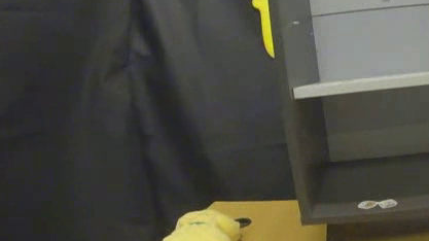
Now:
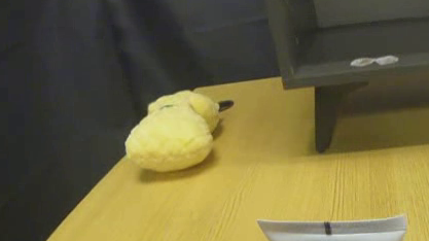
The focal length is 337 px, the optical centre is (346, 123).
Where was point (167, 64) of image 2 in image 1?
[189, 175]
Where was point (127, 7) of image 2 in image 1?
[154, 113]
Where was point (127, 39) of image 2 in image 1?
[152, 143]
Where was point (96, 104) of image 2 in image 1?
[119, 199]
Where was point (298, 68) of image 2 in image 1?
[314, 207]
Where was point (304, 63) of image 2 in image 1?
[318, 202]
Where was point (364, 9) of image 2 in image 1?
[372, 143]
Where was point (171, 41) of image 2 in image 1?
[194, 151]
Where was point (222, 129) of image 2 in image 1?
out of view
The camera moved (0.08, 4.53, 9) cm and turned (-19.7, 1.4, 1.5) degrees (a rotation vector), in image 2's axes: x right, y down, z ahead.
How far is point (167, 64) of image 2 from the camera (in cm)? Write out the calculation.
Match in image 1: (189, 175)
Lens distortion: too large to triangulate
Estimated depth ≈ 85.0 cm
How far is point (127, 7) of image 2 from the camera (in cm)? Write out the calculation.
Match in image 1: (154, 113)
Lens distortion: too large to triangulate
Estimated depth ≈ 73.8 cm
